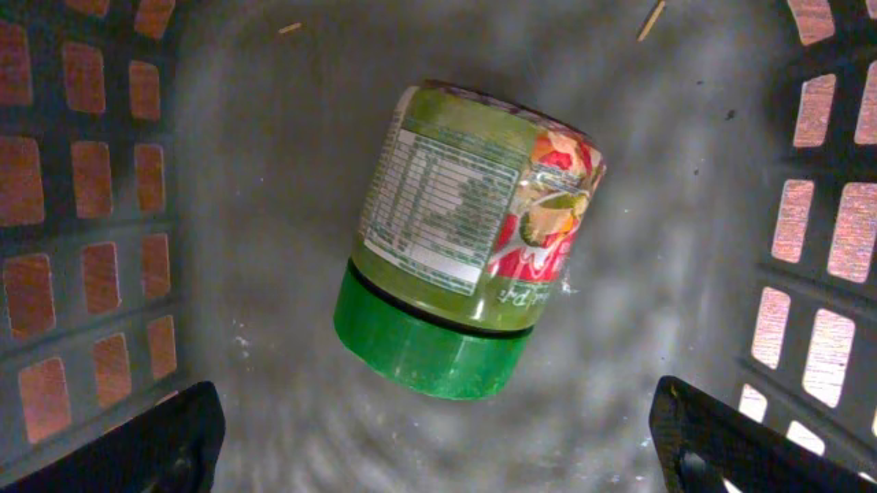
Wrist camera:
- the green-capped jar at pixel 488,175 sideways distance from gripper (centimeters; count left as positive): -1.3
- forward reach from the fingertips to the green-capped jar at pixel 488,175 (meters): 0.040
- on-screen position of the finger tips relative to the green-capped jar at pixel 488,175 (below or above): below
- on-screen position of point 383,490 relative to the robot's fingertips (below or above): below
